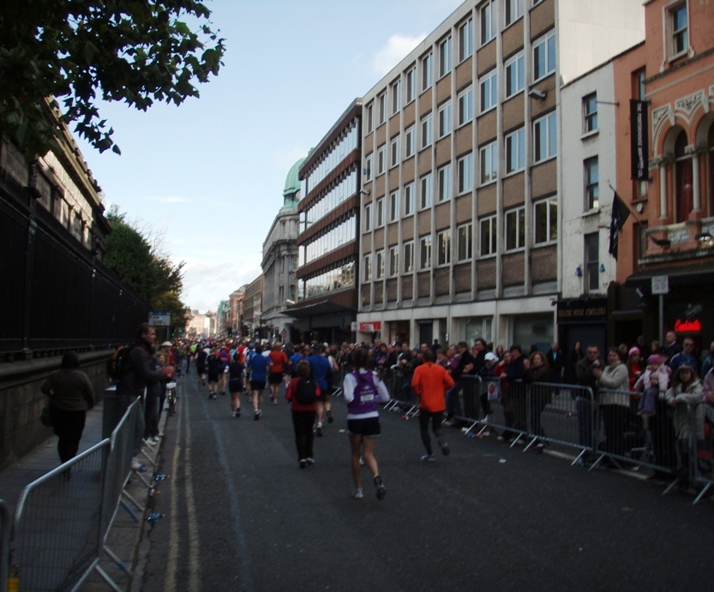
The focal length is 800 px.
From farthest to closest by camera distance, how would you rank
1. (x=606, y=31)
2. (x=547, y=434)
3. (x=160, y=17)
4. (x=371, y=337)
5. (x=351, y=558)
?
1. (x=371, y=337)
2. (x=606, y=31)
3. (x=547, y=434)
4. (x=160, y=17)
5. (x=351, y=558)

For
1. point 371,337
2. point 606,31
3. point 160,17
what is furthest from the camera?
point 371,337

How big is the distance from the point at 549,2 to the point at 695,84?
10201 millimetres

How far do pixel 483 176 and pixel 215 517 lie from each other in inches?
1115

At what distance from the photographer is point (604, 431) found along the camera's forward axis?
11570 millimetres

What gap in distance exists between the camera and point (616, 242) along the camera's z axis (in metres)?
23.2

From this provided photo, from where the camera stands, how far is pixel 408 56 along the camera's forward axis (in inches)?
1737

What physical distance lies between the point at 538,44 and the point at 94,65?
2534 centimetres

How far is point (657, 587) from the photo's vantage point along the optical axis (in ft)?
19.1

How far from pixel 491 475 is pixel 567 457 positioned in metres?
2.34

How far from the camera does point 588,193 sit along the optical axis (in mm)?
27094

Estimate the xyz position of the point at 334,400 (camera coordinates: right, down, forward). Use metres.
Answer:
(-0.74, 3.47, 26.59)

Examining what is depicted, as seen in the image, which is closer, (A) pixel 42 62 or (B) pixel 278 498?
(A) pixel 42 62

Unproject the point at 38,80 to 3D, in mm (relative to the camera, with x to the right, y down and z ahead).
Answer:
(-2731, -1850, 6863)

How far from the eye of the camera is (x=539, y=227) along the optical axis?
30.2 m

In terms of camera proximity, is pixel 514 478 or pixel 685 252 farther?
pixel 685 252

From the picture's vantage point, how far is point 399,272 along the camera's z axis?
145 feet

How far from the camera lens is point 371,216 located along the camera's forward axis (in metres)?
48.8

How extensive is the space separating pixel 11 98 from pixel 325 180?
55193 mm

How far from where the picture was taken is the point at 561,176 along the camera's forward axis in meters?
28.4

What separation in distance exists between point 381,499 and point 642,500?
116 inches

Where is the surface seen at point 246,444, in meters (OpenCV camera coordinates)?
(-1.96, 2.62, 14.18)

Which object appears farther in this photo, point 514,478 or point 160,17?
point 514,478
